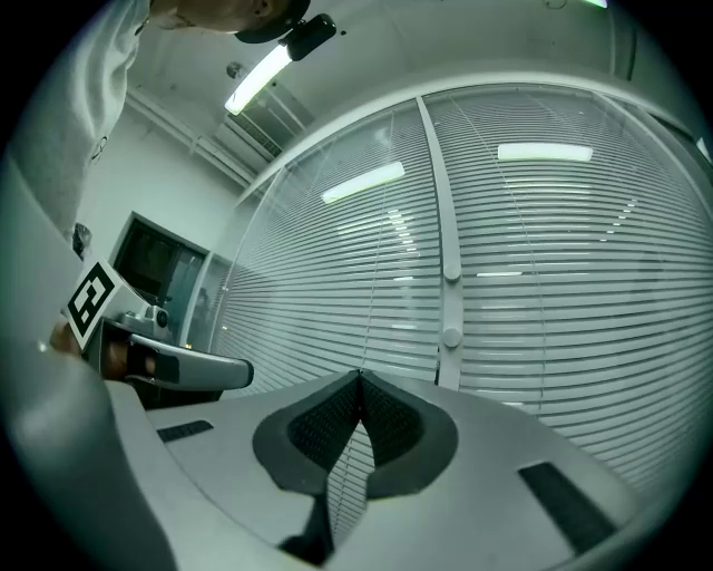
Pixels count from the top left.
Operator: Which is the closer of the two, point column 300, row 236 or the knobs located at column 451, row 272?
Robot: knobs located at column 451, row 272
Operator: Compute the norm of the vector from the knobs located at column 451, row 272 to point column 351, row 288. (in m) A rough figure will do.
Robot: 0.24
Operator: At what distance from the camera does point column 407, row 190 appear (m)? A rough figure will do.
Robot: 0.45
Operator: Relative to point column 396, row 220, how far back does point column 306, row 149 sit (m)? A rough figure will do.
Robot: 0.65
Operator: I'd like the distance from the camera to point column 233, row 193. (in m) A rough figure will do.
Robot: 2.05
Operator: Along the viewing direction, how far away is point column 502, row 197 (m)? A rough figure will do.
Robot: 0.29
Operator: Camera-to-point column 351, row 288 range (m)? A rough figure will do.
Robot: 0.43
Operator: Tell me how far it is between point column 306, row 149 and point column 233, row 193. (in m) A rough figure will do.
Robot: 1.85
